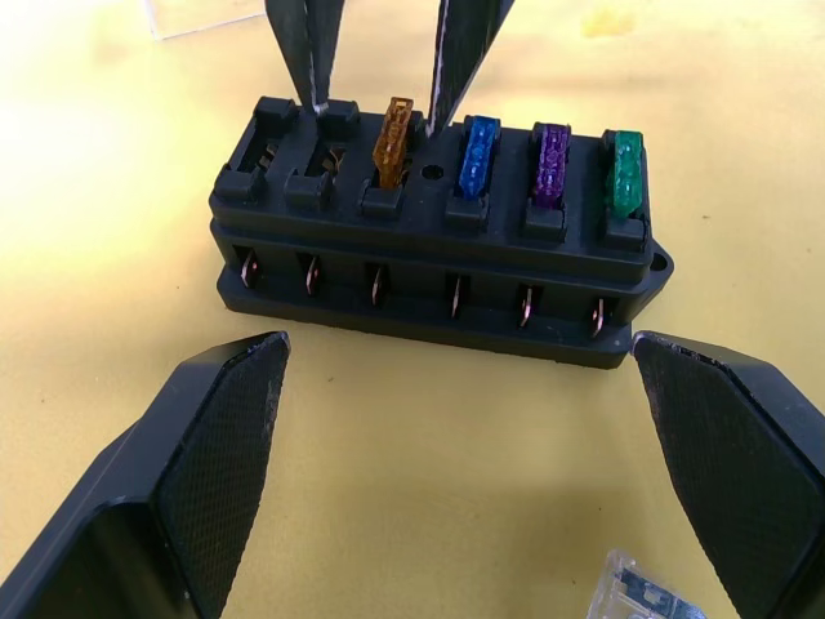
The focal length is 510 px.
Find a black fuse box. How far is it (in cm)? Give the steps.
Position in the image: (494, 271)
Edges: (214, 189), (670, 259)
Apparent size = √((670 - 214)² + (259 - 189)²) = 461 px
Physical size ≈ 10.2 cm
Depth = focal length · physical size / apparent size = 510 · 10.2 / 461 = 11.3 cm
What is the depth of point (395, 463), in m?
0.104
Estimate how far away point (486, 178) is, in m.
0.105
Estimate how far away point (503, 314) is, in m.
0.115
